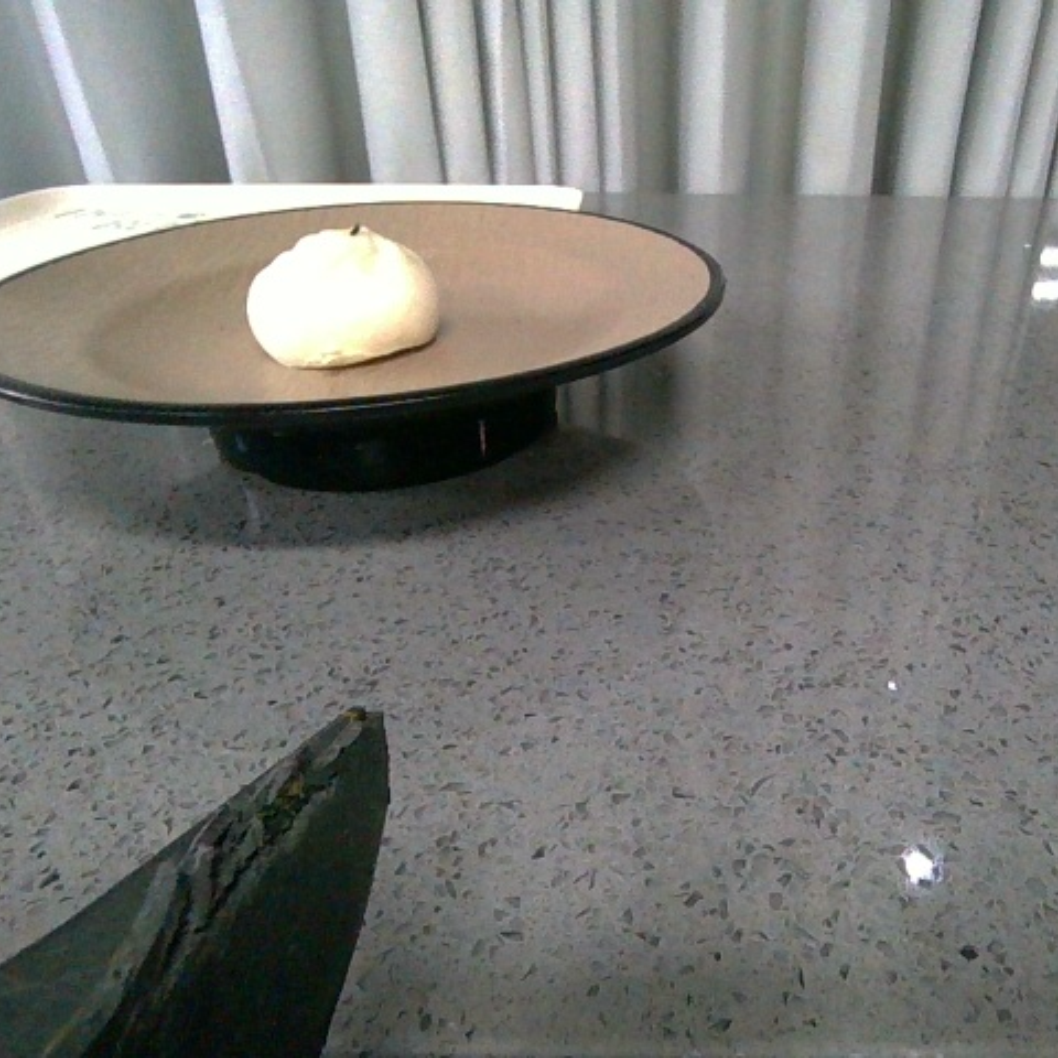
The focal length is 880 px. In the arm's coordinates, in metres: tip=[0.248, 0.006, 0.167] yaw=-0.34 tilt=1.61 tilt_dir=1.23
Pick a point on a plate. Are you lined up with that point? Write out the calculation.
Plate: at (131, 329)
Spot straight below the gripper: (718, 1005)
Error right in the image: about -0.180 m
Error up in the image: about 0.207 m
Image right, in the arm's axes = (cos(yaw), sin(yaw)) = (cos(-0.34), sin(-0.34)) = (0.943, -0.333)
Image up, in the arm's axes = (-sin(yaw), cos(yaw)) = (0.333, 0.943)
Move = error right * image right + error up * image up = -0.180 * (0.943, -0.333) + 0.207 * (0.333, 0.943) = (-0.101, 0.255) m
New position = tip + move = (0.248, 0.006) + (-0.101, 0.255) = (0.147, 0.261) m
Distance to move = sqrt((-0.101)^2 + 0.255^2) = 0.274 m
Lined up (within 0.02 m)? 0.274 >= 0.02, so no
